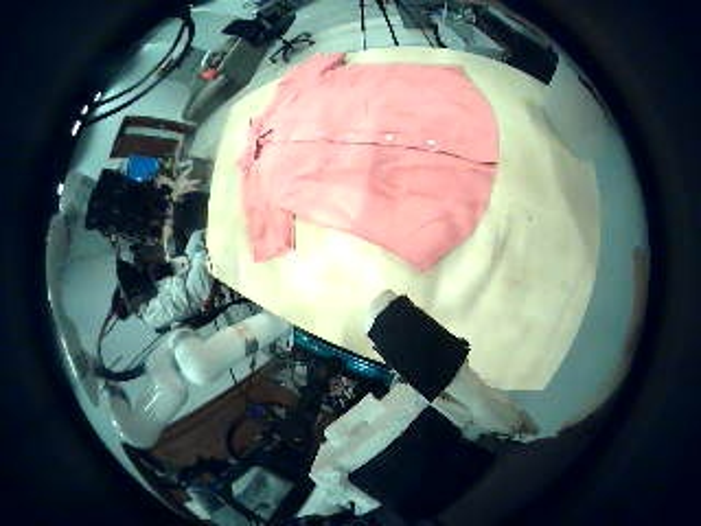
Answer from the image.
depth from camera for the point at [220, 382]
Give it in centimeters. roughly 104.5 cm
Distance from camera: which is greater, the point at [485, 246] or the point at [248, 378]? the point at [248, 378]
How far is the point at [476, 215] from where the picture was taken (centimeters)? roughly 21.5 cm
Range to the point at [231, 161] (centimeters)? roughly 46.4 cm
